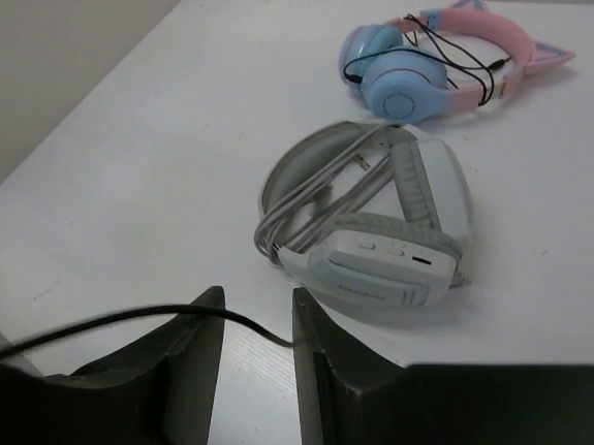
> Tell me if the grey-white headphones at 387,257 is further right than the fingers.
Yep
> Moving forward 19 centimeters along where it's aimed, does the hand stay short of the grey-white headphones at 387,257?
Nope
